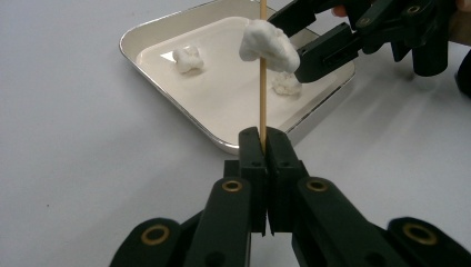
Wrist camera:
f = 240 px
Query: Edge to edge, how wide is the white marshmallow @ x=189, y=61 (cm)?
Result: 1.9 centimetres
Query: Give me the depth of the metal tray. Report lengths in cm.
Result: 18.2 centimetres
Query: How far off is the white marshmallow @ x=189, y=61 from whoever took this picture (cm)?
Result: 18.2 centimetres
